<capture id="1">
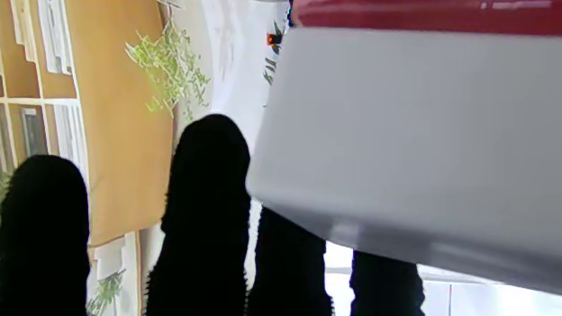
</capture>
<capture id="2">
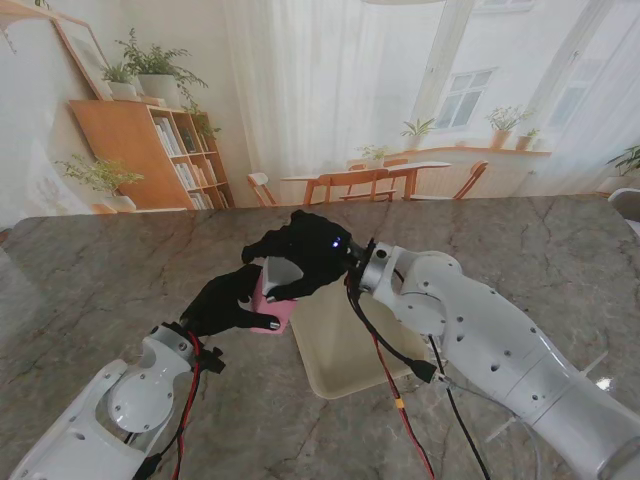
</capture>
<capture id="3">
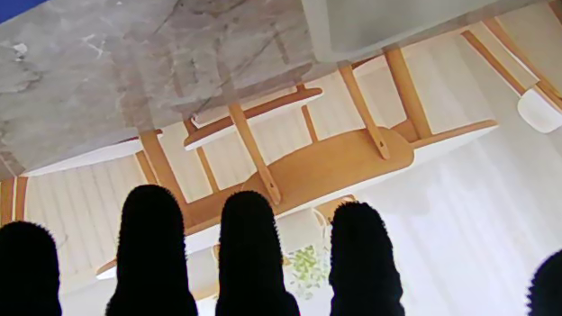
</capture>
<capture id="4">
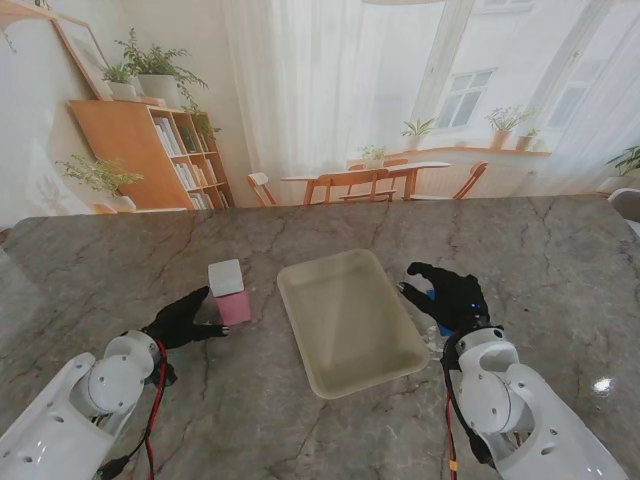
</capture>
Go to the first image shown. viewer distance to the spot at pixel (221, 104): 729 mm.
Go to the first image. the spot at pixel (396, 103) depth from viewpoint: 78 mm.
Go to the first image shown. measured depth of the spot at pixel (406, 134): 77 mm.
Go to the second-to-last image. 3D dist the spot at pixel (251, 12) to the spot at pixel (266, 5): 9 mm.
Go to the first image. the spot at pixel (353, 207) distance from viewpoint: 77 mm.
